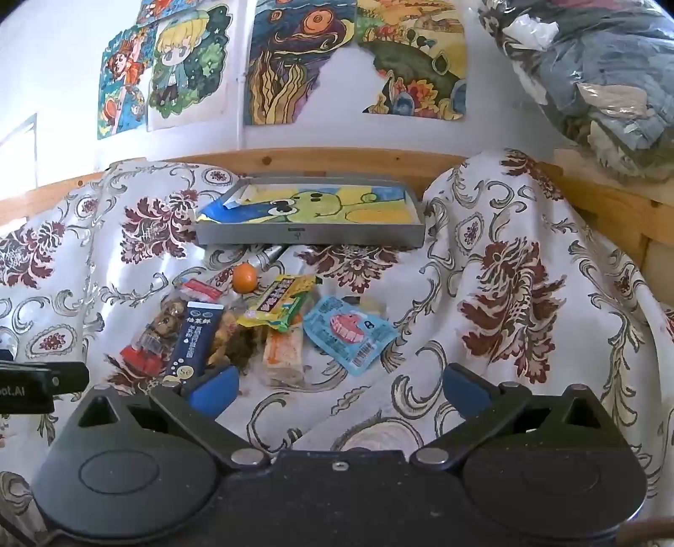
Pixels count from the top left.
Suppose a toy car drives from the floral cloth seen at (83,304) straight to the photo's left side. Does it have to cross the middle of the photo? No
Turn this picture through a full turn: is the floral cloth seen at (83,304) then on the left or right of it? Left
